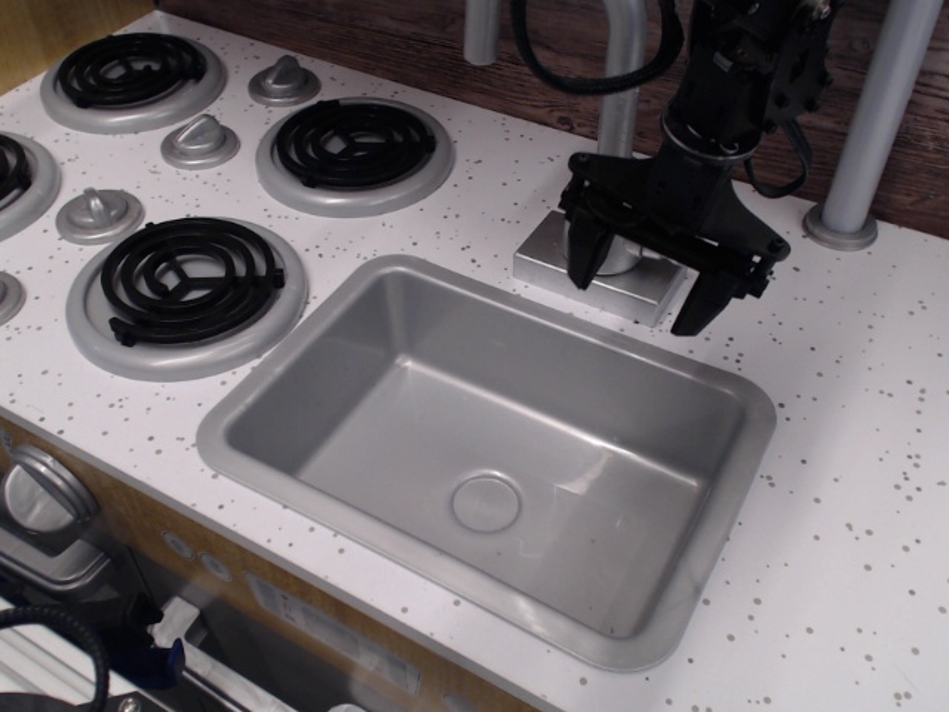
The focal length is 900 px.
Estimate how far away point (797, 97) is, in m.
0.338
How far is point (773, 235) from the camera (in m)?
0.390
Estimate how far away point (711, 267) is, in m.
0.399
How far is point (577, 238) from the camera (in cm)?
41.9
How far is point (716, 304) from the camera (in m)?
0.406
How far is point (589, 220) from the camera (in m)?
0.407
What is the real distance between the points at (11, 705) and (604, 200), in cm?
29.6
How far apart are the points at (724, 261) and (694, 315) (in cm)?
3.2
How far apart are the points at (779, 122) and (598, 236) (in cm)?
9.7
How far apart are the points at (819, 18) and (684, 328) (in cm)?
16.1
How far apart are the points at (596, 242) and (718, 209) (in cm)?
5.6
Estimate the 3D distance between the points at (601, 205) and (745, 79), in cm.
9.8
